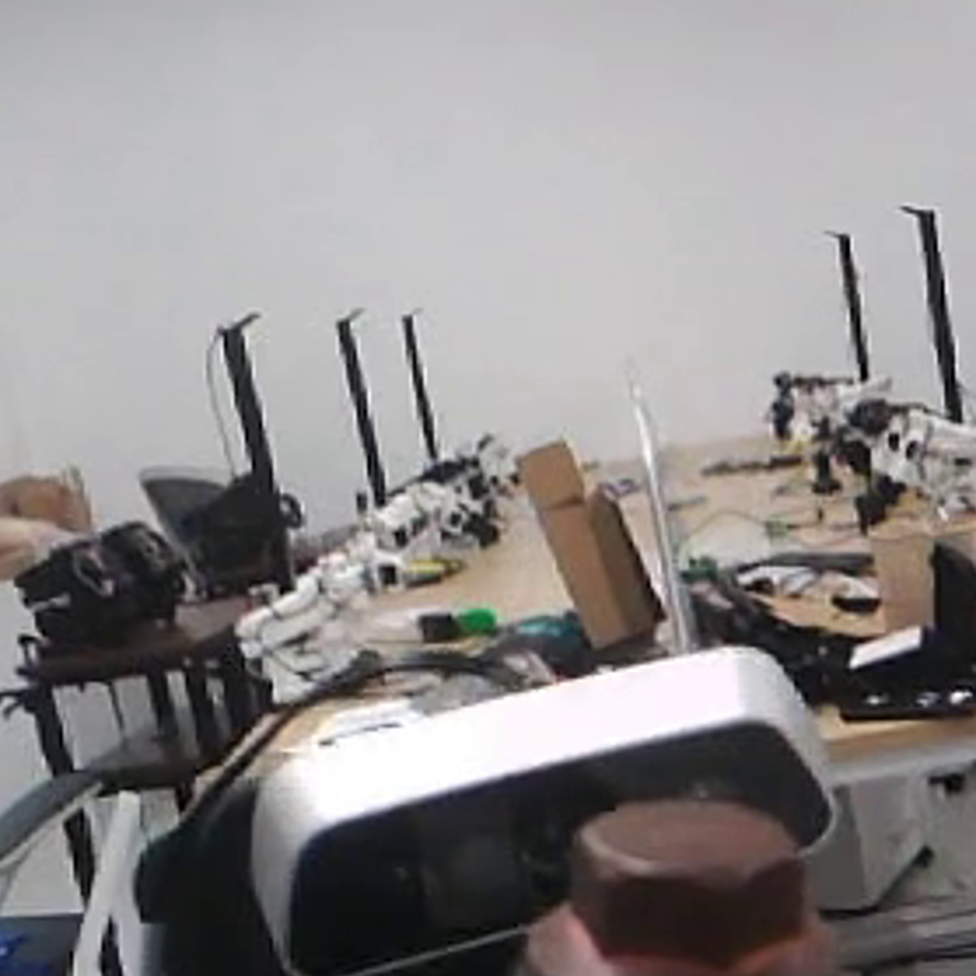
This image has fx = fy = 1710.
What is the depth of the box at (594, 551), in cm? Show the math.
True span ≈ 18.9 cm
Endpoints: (575, 505), (629, 637)
Span in the image = √((629 - 575)² + (637 - 505)²) = 143 px
Depth = focal length · true span / span in the image = 1710 · 18.9 / 143 = 226.0 cm
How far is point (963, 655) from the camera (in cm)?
190.8
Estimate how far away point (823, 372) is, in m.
4.545
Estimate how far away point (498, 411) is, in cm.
465.3
